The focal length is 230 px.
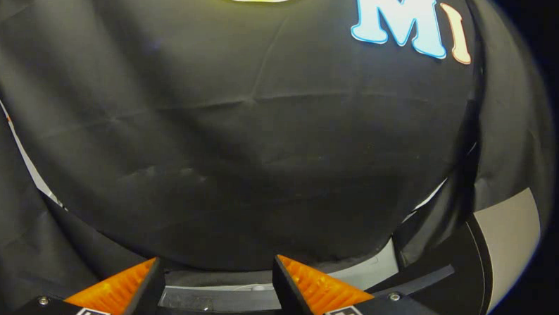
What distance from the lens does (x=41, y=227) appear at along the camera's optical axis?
0.982ft

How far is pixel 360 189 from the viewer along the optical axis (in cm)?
77.5

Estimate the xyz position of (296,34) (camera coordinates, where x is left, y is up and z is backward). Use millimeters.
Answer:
(-60, 329, -474)

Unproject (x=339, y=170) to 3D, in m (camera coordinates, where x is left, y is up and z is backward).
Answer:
(-0.191, -0.045, -0.709)

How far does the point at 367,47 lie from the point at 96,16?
0.65m

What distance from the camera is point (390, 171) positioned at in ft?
2.54

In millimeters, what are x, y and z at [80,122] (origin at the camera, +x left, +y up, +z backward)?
(416, 97, -353)

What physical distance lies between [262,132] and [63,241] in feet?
2.10

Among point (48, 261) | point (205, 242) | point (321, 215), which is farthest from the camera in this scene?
point (321, 215)

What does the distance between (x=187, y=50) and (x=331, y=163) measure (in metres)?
0.52

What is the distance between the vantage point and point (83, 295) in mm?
61

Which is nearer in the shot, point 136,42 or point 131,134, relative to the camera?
point 136,42

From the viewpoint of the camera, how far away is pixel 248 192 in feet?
2.13

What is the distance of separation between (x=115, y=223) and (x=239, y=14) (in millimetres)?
718

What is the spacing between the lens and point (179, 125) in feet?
1.60

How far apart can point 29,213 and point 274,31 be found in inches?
29.84

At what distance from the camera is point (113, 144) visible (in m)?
0.42

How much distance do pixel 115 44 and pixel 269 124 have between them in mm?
419

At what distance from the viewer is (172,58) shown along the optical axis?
0.40m

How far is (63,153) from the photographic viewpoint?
0.35 meters

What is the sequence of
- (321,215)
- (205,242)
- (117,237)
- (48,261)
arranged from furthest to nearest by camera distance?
(321,215), (205,242), (117,237), (48,261)

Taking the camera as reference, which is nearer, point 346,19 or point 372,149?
point 346,19

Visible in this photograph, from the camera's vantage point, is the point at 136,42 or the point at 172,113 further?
the point at 172,113
